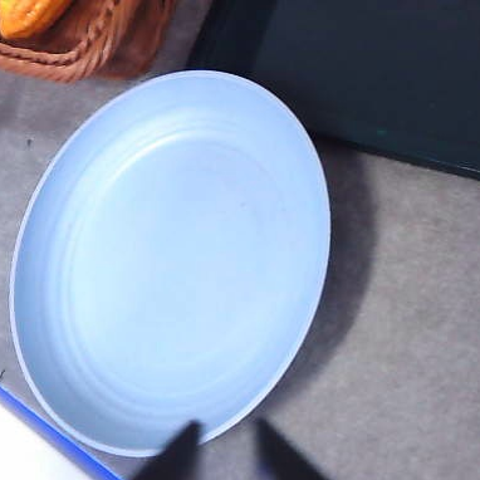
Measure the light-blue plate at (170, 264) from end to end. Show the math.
True span ≈ 19.0 cm
Endpoints: (116, 452), (224, 73)
Span in pixels = √((224 − 116)² + (452 − 73)²) = 394 px
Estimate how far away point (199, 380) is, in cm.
27.8
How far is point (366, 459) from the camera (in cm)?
23.7
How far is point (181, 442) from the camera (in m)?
0.107
